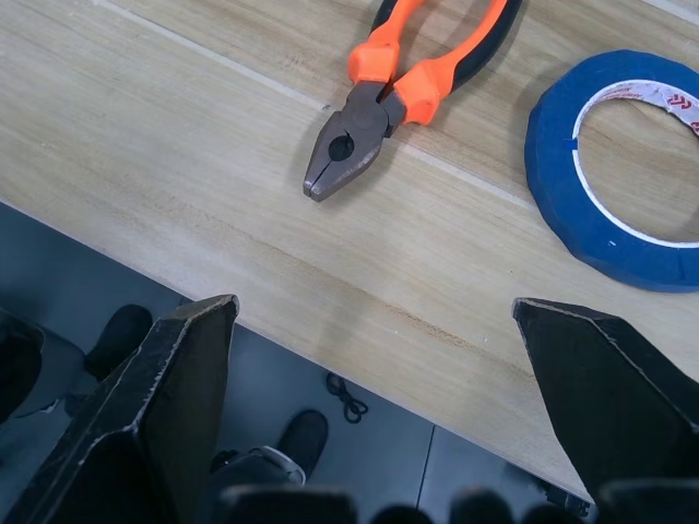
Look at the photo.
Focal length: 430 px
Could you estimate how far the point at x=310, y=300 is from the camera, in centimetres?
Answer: Approximately 19.0 cm.
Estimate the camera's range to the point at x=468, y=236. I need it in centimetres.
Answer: The camera is 20.5 cm from the point at x=468, y=236.
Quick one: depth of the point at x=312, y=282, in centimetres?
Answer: It's 19.2 cm away.
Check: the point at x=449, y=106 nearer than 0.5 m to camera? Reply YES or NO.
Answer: YES
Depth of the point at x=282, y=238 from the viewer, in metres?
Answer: The point at x=282, y=238 sits about 0.195 m away.
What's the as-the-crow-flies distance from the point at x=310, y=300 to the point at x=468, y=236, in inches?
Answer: About 3.1 in, straight-line.
